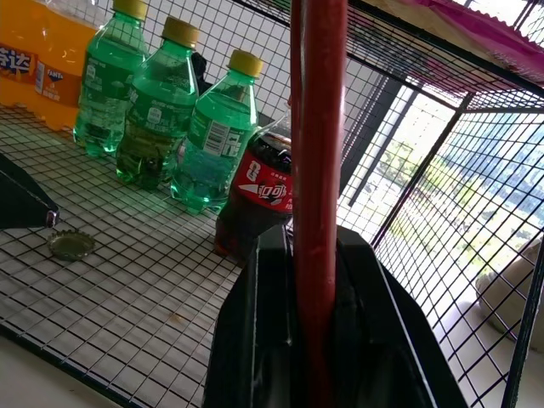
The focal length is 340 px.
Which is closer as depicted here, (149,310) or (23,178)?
(23,178)

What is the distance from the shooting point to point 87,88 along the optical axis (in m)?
0.324

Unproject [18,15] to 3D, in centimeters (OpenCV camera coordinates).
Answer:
(-25.4, -19.2, 34.0)

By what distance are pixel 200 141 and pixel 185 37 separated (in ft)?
0.298

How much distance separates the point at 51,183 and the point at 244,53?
20.1 cm

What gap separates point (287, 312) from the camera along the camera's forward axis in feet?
0.192

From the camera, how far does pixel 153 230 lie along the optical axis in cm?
28.8

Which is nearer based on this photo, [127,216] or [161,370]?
[161,370]

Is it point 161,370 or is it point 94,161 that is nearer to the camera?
point 161,370

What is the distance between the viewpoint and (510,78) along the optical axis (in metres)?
0.159

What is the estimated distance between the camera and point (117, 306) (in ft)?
0.670

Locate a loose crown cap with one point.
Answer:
(70,245)

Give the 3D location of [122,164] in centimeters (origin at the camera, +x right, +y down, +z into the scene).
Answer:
(-14.1, -3.8, 32.7)

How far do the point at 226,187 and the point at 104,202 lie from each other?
0.113 metres

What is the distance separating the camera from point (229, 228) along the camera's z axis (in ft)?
0.930

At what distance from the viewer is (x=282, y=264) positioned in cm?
7.0

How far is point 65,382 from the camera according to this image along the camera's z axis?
154mm

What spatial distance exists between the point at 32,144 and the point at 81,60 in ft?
0.318
